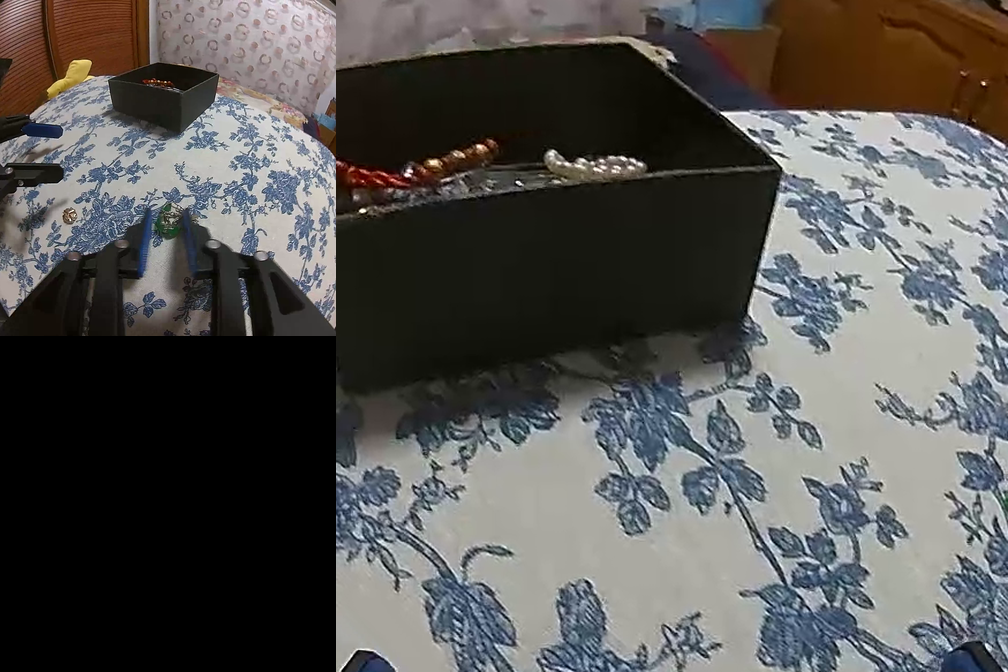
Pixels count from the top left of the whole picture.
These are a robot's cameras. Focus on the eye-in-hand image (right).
- How far does the black box seen at (534,229) lie from the point of view of this shot, in centimeters? Roughly is fine.
- 18 cm
- Next: point (950,278) or point (657,299), which is closer to the camera?
- Point (657,299)
- Seen from the camera, which is farther off, point (1002,285) or point (339,286)?
- Point (1002,285)
- How far into the scene is point (648,67), counting from the camera, in centimeters? Roughly is fine.
- 27 cm
- How far into the scene is point (936,68), counting from the camera, in centimeters? Roughly is fine.
- 144 cm
- Distance of point (419,137) from the lens, in centimeters? Roughly is fine.
- 26 cm
- For the log: distance between the black box seen at (534,229) and point (419,137), in centimeters? Roughly is fine.
- 12 cm
